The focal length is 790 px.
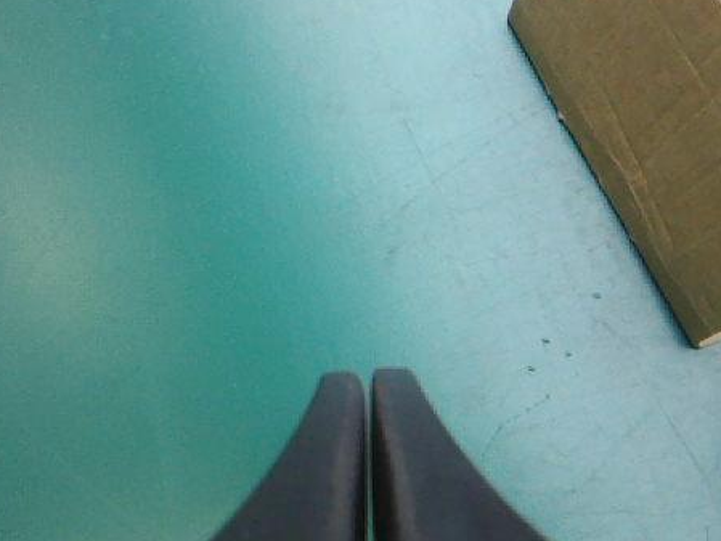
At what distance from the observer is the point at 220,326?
1.214 ft

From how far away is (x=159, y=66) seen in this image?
0.41 metres

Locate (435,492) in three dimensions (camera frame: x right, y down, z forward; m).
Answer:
(0.008, 0.023, 0.084)

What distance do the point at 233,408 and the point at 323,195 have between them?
107mm

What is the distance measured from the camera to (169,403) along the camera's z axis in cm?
36.3

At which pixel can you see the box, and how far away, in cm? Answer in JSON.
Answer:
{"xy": [670, 148], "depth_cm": 30.5}

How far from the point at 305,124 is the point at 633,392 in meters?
0.20

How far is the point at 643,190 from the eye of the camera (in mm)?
333

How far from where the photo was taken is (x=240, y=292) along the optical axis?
37.3cm

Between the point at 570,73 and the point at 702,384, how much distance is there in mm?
145

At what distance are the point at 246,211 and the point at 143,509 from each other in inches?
5.56

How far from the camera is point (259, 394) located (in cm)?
35.9

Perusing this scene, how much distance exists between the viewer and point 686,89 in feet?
0.93

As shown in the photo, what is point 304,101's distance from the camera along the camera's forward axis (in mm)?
396

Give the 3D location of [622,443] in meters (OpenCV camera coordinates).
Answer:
(0.107, 0.071, 0.332)
